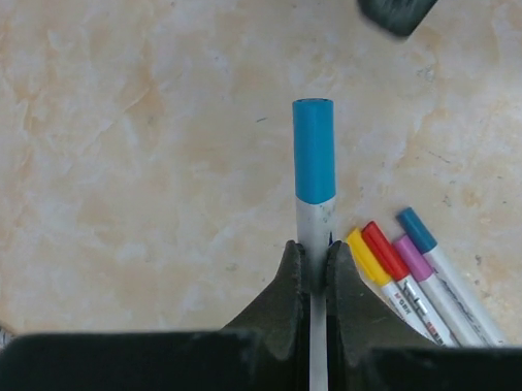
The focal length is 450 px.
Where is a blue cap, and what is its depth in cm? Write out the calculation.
Position in the image: (410, 222)
Endpoints: (402, 210), (430, 250)
Size in pixels = sqrt((430 - 402)^2 + (250 - 210)^2) = 49 px
Real size: about 3.1 cm
Distance from the camera = focal length * real size / size in pixels = 450 * 3.1 / 49 = 28.5 cm
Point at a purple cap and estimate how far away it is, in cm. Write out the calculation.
Position in the image: (413, 259)
Endpoints: (398, 240), (426, 278)
Size in pixels = sqrt((426 - 398)^2 + (278 - 240)^2) = 47 px
Real size: about 3.0 cm
Distance from the camera = focal length * real size / size in pixels = 450 * 3.0 / 47 = 28.7 cm
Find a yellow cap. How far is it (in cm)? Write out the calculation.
Position in the image: (373, 271)
Endpoints: (350, 234), (383, 285)
Size in pixels = sqrt((383 - 350)^2 + (285 - 234)^2) = 61 px
Real size: about 3.9 cm
Distance from the camera = focal length * real size / size in pixels = 450 * 3.9 / 61 = 28.8 cm
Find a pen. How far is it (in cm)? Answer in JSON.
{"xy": [373, 237], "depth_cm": 28.9}
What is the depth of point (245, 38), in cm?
31.7
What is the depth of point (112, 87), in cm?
32.9
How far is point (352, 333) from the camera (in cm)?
7.6
